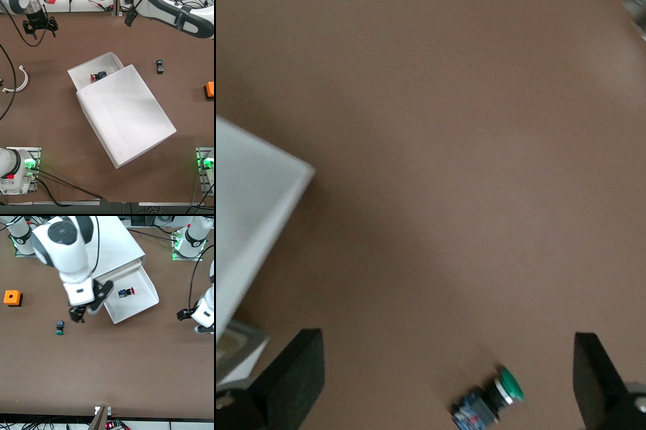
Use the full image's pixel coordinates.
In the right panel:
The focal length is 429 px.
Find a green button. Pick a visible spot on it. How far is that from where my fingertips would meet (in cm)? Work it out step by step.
Where the fingertips would meet: pixel (452, 343), depth ≈ 16.4 cm
Green button: pixel (488, 402), depth ≈ 47.2 cm
Ahead = object depth − fingertip depth = 47.2 − 16.4 = 30.8 cm
Right of the fingertips ≈ 1.9 cm
Down from the fingertips ≈ 18.0 cm
Straight-line distance = √(ahead² + right² + down²) = √(30.8² + 1.9² + 18.0²) = 35.7 cm
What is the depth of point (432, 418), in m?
0.491
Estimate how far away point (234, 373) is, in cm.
44.1
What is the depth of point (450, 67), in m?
0.497
